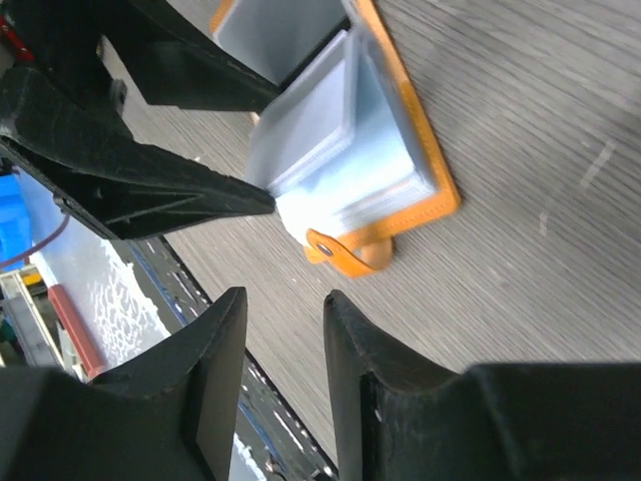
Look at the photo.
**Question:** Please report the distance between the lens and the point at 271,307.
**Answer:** It's 12.3 inches away.

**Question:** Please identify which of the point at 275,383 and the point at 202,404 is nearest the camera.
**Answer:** The point at 202,404 is the nearer one.

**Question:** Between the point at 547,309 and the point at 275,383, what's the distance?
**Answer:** approx 8.9 inches

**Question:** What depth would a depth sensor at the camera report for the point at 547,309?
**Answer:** Close to 6.8 inches.

